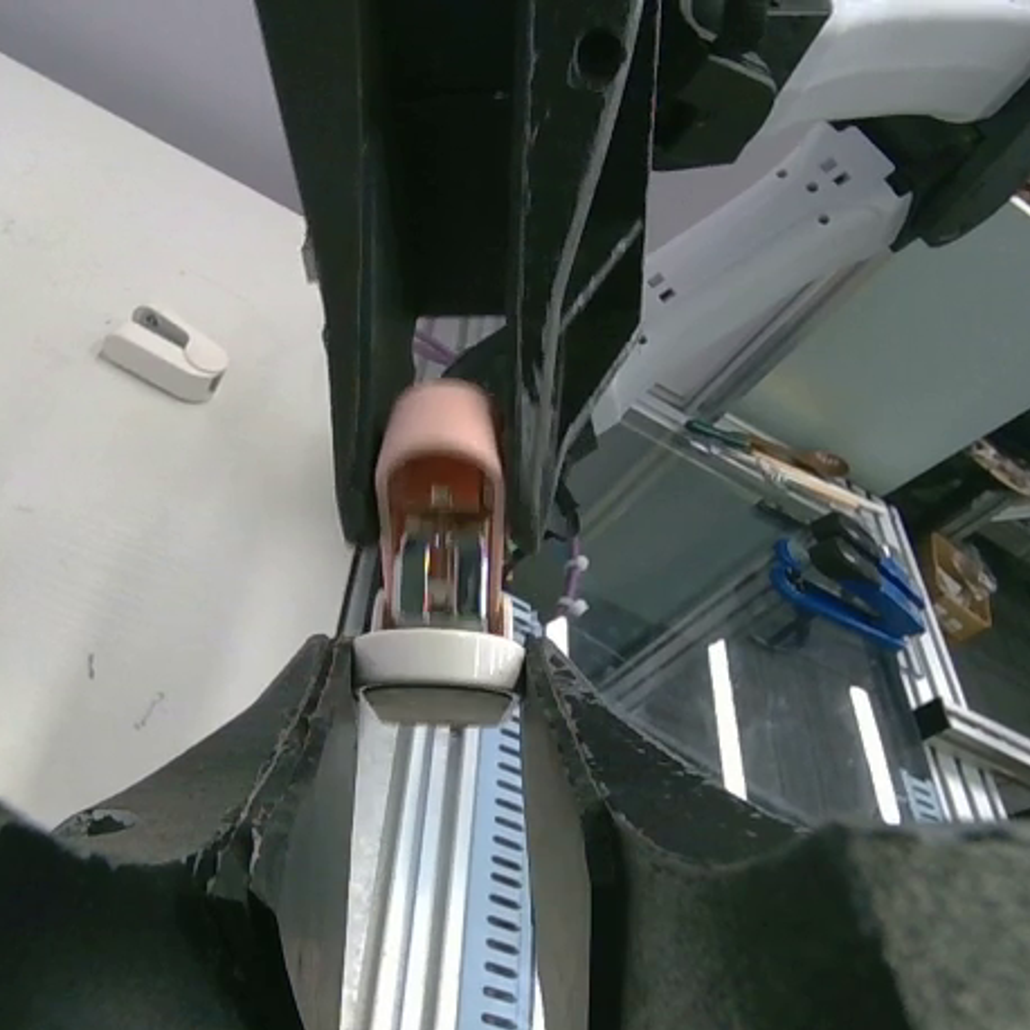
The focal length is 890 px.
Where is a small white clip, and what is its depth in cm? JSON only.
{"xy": [174, 358], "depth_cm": 50.7}
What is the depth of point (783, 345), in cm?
76.7
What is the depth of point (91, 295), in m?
0.535
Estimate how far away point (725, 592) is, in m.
0.731
